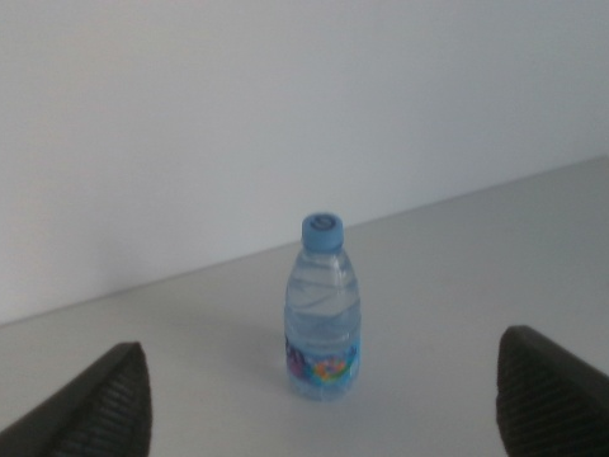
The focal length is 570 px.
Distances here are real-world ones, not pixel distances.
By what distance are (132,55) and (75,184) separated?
0.444 feet

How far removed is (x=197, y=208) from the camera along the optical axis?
61.7 centimetres

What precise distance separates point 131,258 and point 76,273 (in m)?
0.055

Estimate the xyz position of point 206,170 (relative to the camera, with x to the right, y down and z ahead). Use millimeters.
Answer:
(-102, -60, 598)

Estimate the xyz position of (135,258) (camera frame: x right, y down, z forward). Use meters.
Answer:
(-0.181, 0.032, 0.617)

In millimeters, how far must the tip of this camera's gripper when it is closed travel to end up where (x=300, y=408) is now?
394

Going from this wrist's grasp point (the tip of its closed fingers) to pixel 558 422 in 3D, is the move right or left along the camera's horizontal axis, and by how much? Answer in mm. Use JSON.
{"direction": "right", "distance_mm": 36}

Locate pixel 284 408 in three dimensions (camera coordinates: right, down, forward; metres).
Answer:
(-0.017, 0.154, 0.494)

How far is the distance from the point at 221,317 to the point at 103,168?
0.188 meters

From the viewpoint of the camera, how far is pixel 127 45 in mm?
502

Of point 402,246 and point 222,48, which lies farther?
point 402,246

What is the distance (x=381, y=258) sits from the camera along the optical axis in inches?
26.42

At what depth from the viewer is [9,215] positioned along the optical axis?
0.539 metres

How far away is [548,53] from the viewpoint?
2.317 ft

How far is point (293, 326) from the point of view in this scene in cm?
46.6

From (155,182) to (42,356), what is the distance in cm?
19.8

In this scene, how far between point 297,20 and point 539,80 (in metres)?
0.346

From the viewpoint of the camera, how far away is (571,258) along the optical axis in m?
0.650

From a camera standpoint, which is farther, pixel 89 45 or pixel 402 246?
pixel 402 246

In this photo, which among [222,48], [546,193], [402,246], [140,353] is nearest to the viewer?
[140,353]

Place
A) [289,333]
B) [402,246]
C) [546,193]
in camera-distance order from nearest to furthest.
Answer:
1. [289,333]
2. [402,246]
3. [546,193]

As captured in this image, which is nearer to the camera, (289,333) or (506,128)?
(289,333)

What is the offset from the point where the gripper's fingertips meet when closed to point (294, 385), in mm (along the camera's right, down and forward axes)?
(-14, 106, 383)

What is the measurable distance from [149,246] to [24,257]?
0.388 feet

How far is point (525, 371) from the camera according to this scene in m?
0.105

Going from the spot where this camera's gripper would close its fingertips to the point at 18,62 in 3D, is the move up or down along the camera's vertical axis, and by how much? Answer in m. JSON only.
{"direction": "up", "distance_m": 0.167}

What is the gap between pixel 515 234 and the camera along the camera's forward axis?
696 mm
